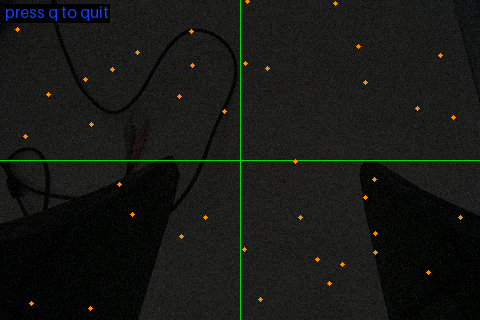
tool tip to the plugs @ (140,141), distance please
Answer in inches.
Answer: About 8.6 inches.
